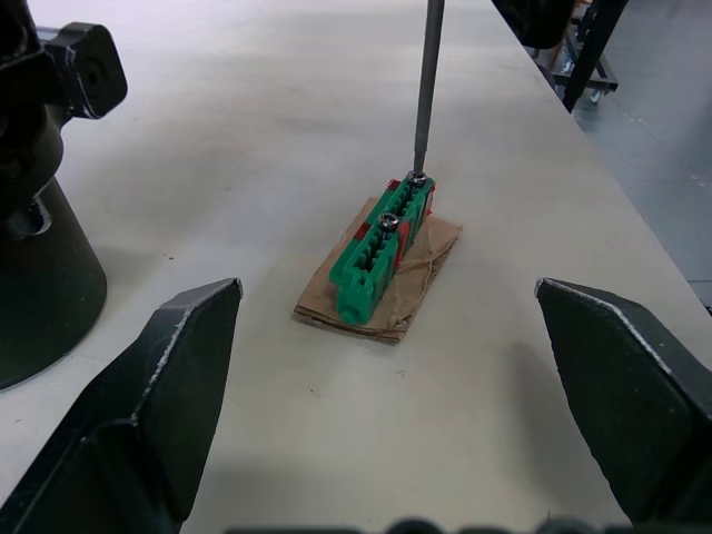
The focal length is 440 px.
State how much farther from the camera the spot at 377,137 is than the spot at 518,300. Give it in millimeters. Answer: 56mm
Distance between the small green block seen at 385,250 and the spot at 240,129 please
Give it in millimeters. Answer: 98mm
Which object, the small green block seen at 385,250 or the spot at 240,129, has more distance to the camera? Answer: the spot at 240,129
Tell me the distance from the viewpoint to the spot at 571,323. Give it in millimeters. Answer: 83mm
Say the depth of the spot at 178,283. Give it in millimeters. Answer: 113mm
If I drew a straight line from the spot at 178,283 to the spot at 571,323, how long would it be? Give it in millimeters. Answer: 93mm
